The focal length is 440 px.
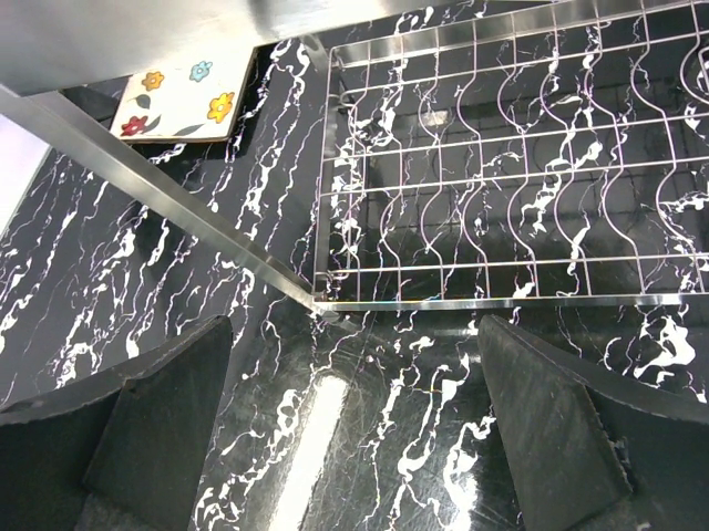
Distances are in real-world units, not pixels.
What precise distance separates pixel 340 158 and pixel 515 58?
22.5cm

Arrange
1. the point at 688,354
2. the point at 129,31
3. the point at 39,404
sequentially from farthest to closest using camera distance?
the point at 688,354 > the point at 129,31 > the point at 39,404

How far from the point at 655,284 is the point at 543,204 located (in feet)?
0.392

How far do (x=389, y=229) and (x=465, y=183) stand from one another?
0.093 meters

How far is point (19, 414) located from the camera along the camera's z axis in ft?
0.225

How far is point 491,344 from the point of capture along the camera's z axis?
0.136m

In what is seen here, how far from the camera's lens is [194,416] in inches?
4.56

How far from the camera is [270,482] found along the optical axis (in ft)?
1.361

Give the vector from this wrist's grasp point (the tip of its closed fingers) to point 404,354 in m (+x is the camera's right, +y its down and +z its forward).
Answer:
(0.046, 0.061, 0.266)

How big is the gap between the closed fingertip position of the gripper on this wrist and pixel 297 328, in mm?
316

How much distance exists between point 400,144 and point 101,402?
454 mm

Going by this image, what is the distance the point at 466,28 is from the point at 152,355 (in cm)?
53.0

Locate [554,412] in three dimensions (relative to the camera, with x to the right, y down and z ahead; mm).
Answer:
(42, 30, 92)

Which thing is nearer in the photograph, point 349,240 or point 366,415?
point 366,415

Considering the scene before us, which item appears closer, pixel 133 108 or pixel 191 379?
pixel 191 379

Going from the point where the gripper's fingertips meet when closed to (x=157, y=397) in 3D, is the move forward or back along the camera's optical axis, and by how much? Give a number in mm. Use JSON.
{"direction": "back", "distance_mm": 54}

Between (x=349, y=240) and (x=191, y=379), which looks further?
(x=349, y=240)

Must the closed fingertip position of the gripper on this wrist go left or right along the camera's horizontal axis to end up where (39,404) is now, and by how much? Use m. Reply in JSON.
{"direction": "left", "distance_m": 0.055}

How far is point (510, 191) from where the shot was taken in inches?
17.09

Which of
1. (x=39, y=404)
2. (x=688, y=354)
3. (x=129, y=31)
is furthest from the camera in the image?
(x=688, y=354)

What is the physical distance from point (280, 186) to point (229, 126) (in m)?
0.110

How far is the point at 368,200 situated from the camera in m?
0.479

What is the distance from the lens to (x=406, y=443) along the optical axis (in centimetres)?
39.1

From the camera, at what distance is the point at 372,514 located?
380 millimetres

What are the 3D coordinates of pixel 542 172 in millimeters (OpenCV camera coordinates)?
(183, -98, 431)

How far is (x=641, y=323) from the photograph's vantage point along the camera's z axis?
1.198 ft

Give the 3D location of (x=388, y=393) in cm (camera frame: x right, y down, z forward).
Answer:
(2.8, 11.6, 40.9)
